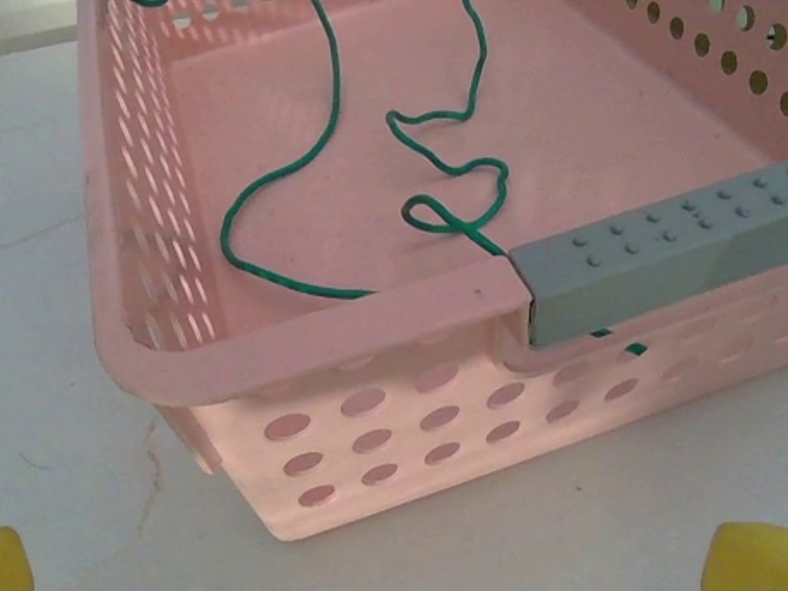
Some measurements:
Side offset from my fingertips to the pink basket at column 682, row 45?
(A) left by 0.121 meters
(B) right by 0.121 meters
B
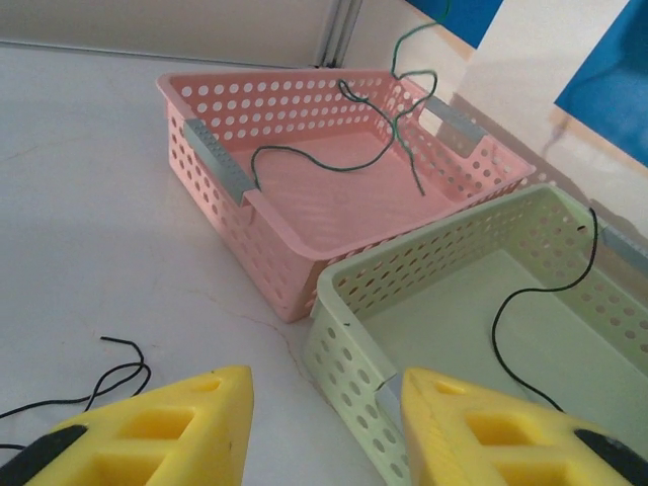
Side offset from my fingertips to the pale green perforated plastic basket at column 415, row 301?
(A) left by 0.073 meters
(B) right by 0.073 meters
B
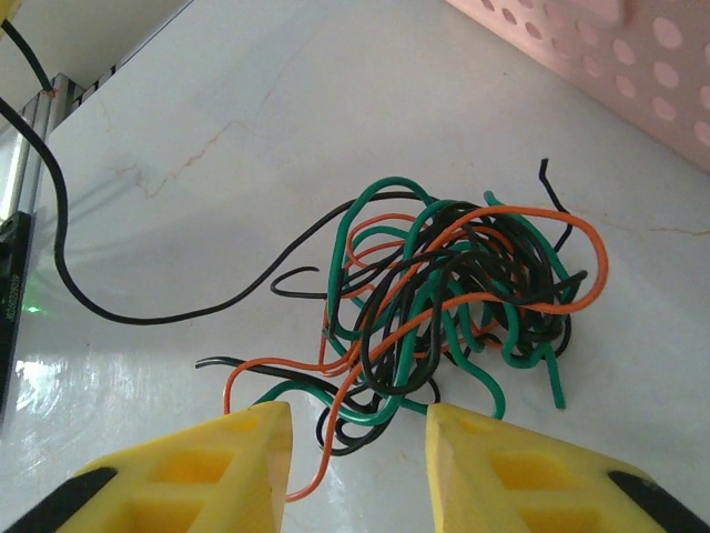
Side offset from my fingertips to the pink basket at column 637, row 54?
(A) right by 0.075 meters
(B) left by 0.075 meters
A
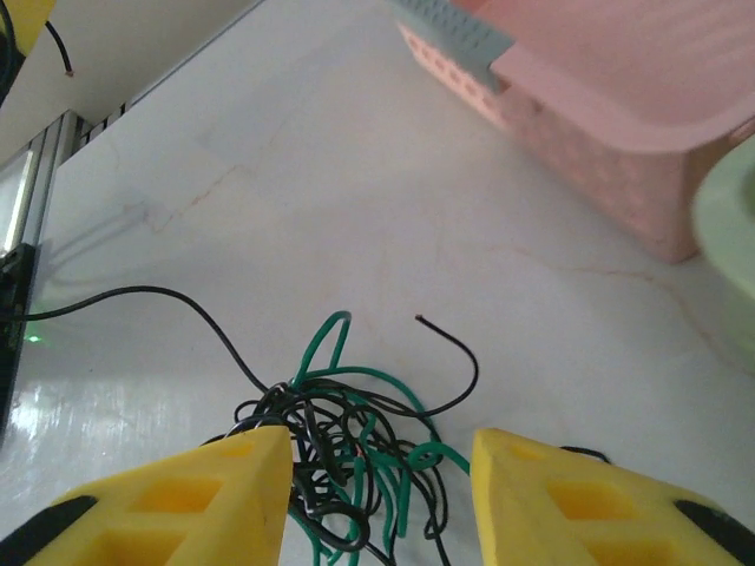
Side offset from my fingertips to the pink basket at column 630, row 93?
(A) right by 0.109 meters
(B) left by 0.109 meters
A
